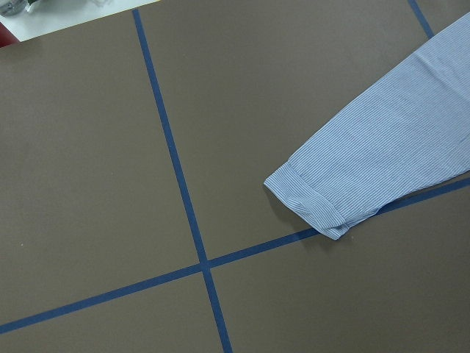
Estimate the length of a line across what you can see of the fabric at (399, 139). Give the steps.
True size ≈ 15.1 cm
Edges: (363, 93), (434, 184)
Size in the image = √((434 - 363)² + (184 - 93)²) = 115 px
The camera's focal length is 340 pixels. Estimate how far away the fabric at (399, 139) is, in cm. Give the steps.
Depth = focal length · true size / size in the image = 340 · 15.1 / 115 = 44.6 cm
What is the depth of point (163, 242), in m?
0.432
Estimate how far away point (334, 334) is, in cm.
39.9
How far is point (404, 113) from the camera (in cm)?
46.3
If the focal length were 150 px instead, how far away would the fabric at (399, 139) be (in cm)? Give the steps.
Depth = focal length · true size / size in the image = 150 · 15.1 / 115 = 19.7 cm
